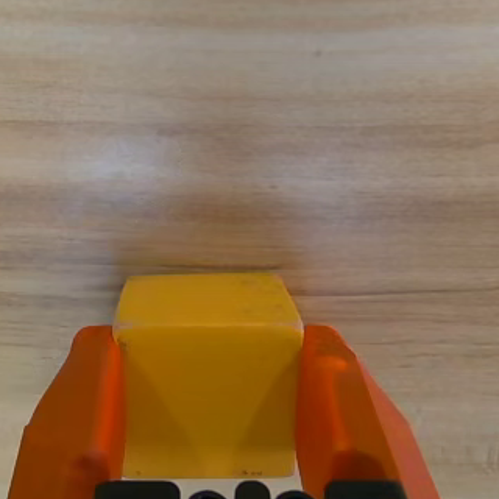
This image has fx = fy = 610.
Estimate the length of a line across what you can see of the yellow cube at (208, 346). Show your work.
True size ≈ 4.9 cm
Endpoints: (208, 275), (208, 476)
Apparent size = 476 − 275 = 201 px
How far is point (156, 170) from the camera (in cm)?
15.5
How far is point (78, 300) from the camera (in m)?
0.168
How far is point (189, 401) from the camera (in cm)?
13.8
